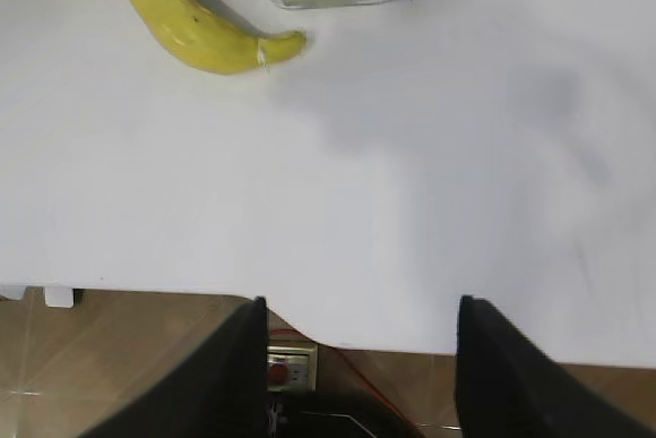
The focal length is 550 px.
* **required TCP move to reach the banana at pixel [192, 32]:** left 9cm, up 4cm, forward 23cm
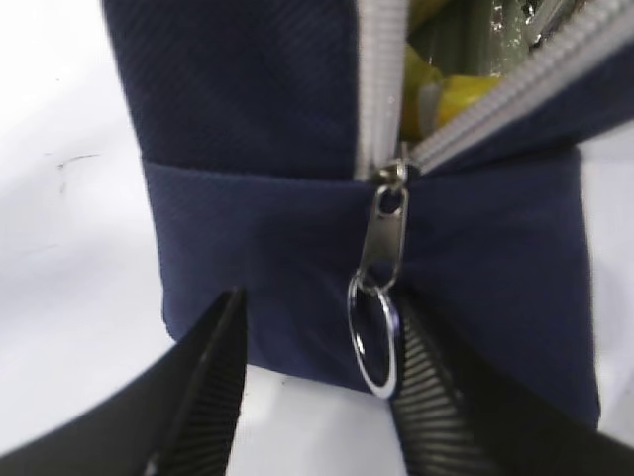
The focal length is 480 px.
* **required TCP move to reach the zipper teeth at pixel [601, 29]:** right 4cm, up 7cm, back 3cm
